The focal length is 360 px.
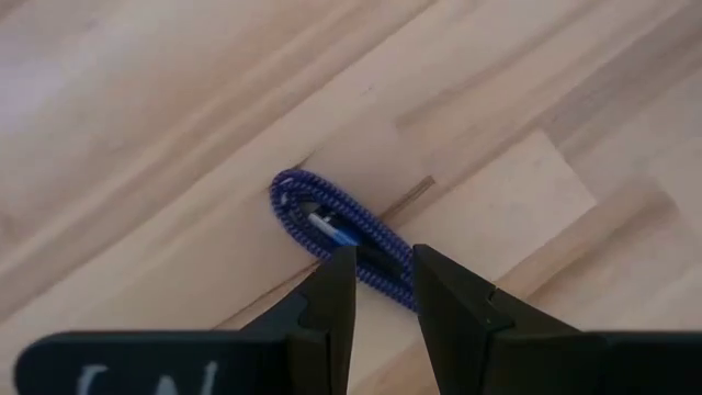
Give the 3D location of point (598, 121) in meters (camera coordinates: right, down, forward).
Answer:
(0.107, -0.035, 0.154)

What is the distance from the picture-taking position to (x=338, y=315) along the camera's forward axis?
0.219 ft

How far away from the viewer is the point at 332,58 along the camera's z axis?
0.506 ft

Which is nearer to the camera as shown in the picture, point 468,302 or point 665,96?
point 468,302

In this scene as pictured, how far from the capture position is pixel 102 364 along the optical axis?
3.6cm

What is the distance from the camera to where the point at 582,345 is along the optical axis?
39 mm

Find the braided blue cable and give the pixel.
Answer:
(360,215)

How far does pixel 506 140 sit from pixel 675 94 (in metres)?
0.077

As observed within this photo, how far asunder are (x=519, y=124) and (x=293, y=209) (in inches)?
4.08

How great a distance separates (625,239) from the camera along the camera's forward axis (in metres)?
0.153

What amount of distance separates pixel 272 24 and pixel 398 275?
0.121 meters

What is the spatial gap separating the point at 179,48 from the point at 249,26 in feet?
0.106

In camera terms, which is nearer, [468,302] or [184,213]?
[468,302]

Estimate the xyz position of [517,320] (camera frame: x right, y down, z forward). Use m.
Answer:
(0.029, 0.021, 0.062)

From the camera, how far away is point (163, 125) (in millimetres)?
154

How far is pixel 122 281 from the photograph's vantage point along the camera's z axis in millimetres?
152

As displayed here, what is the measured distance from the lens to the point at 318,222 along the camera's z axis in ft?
0.476

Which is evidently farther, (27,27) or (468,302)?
(27,27)
